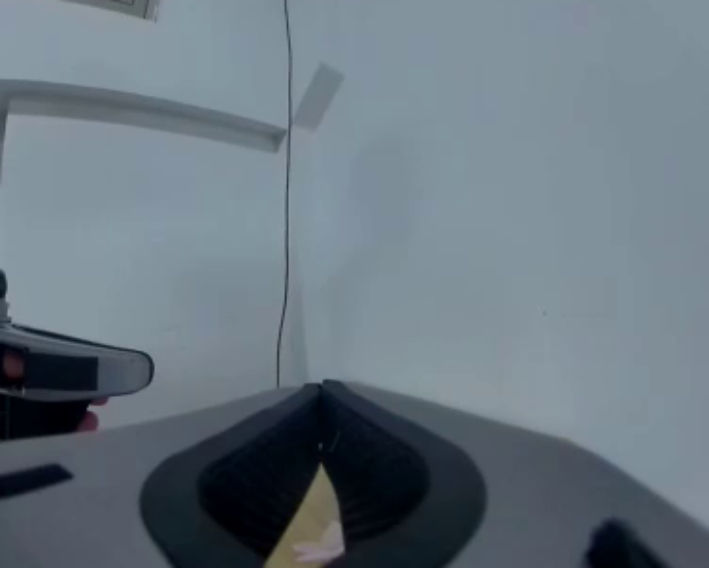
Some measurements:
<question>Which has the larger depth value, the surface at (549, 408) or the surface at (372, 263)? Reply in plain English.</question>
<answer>The surface at (372, 263) is the more distant one.</answer>
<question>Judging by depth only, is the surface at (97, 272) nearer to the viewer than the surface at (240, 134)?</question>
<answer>Yes</answer>
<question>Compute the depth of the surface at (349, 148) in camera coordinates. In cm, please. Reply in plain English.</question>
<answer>73.8 centimetres, roughly.</answer>
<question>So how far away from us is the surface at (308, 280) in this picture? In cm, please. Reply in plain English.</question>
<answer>Roughly 84.4 centimetres from the viewpoint.</answer>
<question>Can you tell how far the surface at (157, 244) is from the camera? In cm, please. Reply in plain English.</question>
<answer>Its depth is about 51.2 centimetres.</answer>
